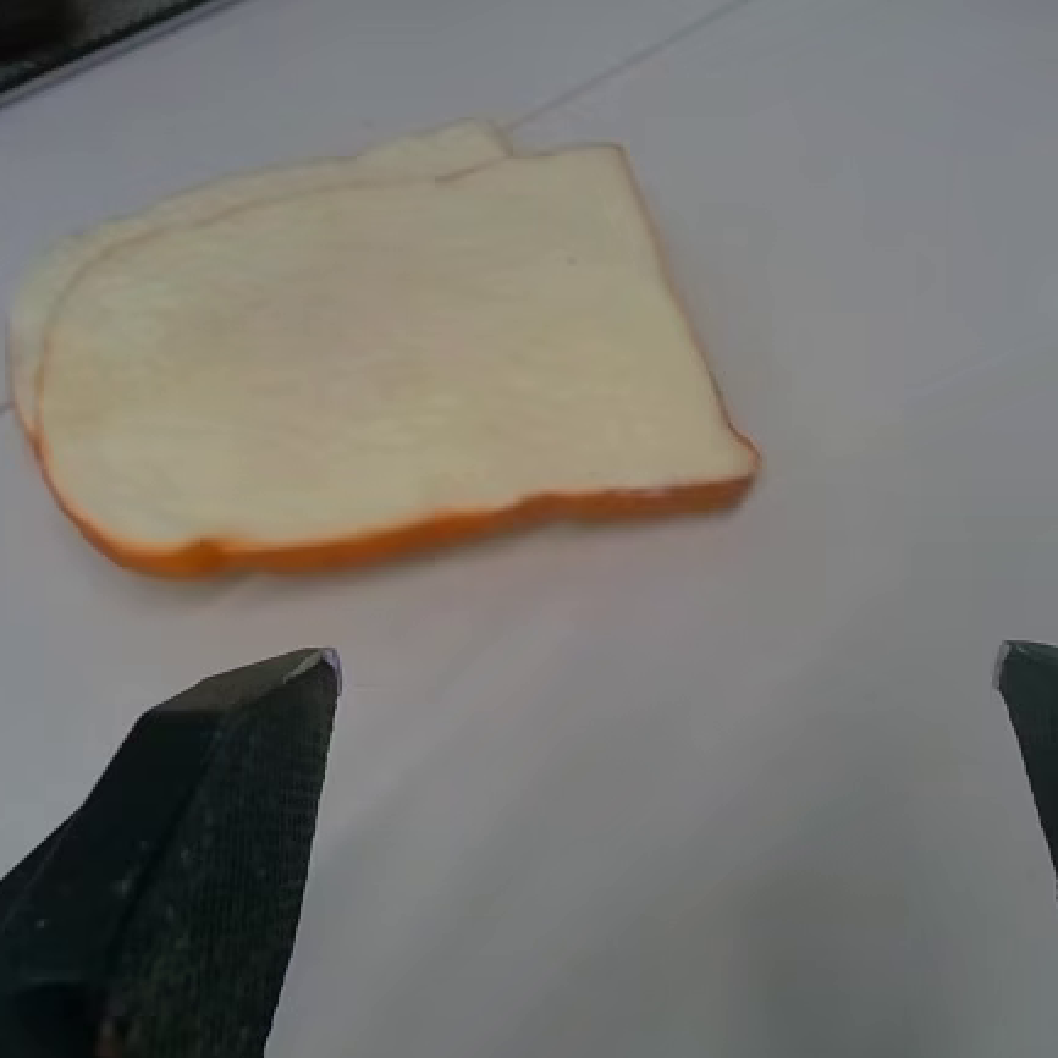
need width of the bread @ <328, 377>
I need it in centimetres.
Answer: about 14.4 cm
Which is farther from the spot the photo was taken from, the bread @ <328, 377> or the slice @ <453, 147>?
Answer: the slice
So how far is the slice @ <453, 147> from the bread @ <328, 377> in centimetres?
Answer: about 9.3 cm
